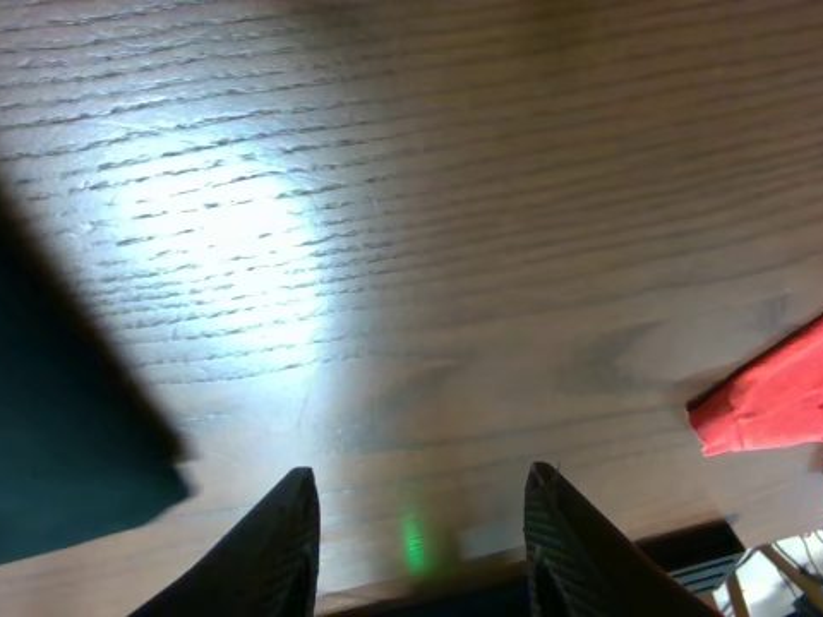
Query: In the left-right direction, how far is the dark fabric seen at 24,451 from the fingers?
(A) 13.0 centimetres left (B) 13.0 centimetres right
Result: (A)
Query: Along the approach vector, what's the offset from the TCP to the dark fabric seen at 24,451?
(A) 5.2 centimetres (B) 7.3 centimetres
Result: (B)
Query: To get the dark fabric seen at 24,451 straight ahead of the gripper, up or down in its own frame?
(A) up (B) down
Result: (B)
